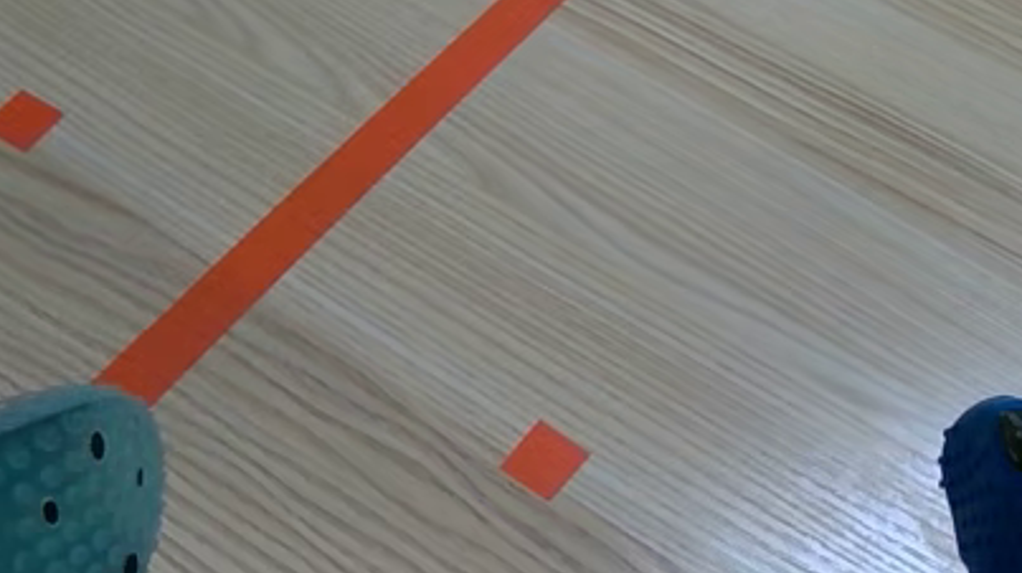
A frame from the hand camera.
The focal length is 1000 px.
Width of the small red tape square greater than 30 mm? No.
